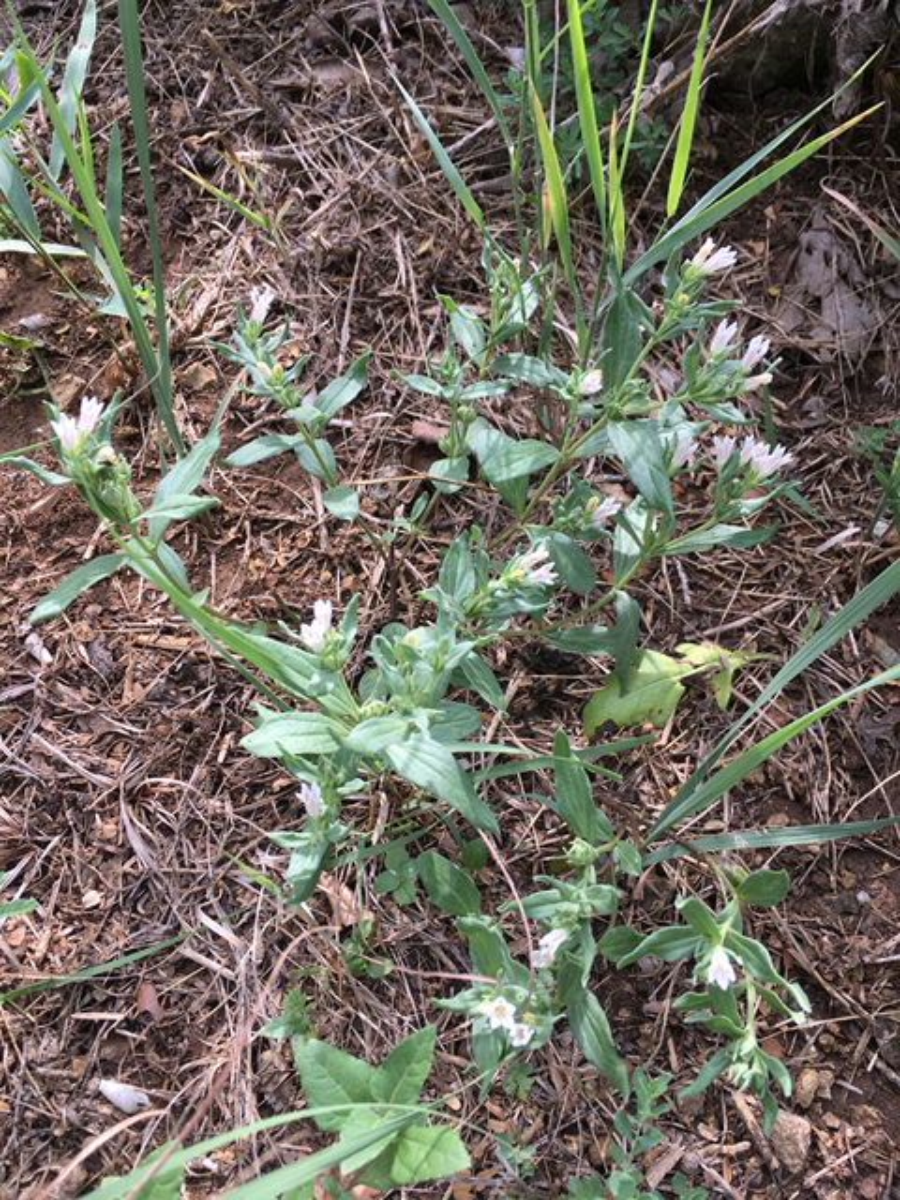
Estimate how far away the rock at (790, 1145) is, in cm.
31.4
